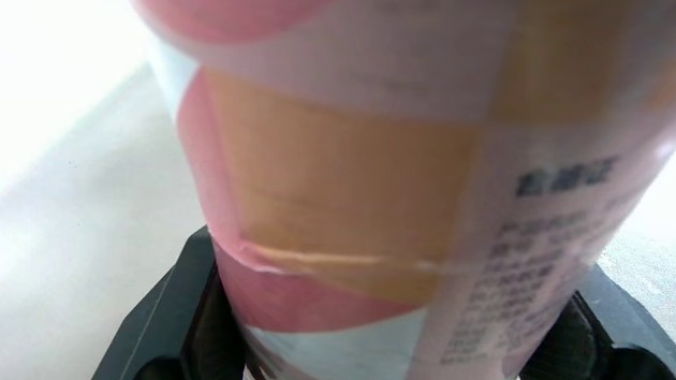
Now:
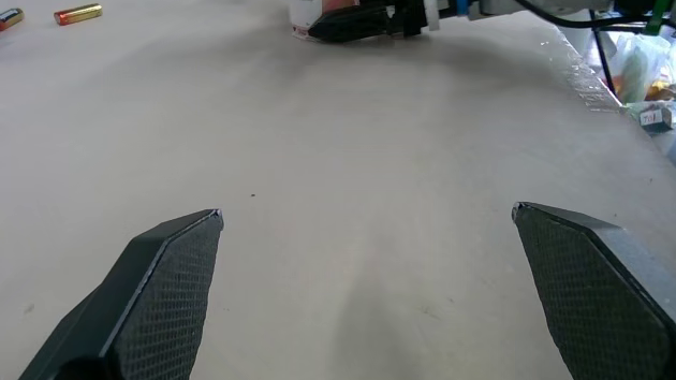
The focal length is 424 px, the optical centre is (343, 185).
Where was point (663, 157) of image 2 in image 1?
out of view
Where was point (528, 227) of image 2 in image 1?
on the gripper
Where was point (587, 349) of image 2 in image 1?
on the gripper
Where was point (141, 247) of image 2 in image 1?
on the gripper
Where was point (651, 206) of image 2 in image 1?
out of view
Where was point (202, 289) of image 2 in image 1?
on the gripper
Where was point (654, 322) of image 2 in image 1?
on the gripper
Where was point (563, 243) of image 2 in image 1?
on the gripper
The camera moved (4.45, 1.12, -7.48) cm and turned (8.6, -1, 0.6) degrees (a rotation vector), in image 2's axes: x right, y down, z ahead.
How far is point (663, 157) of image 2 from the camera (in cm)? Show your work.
In image 1: out of view, so can't triangulate
Depth by eye ≈ 26.1 cm
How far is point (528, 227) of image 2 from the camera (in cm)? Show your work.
In image 1: it moves with the camera, so can't triangulate
Depth by eye ≈ 9.9 cm
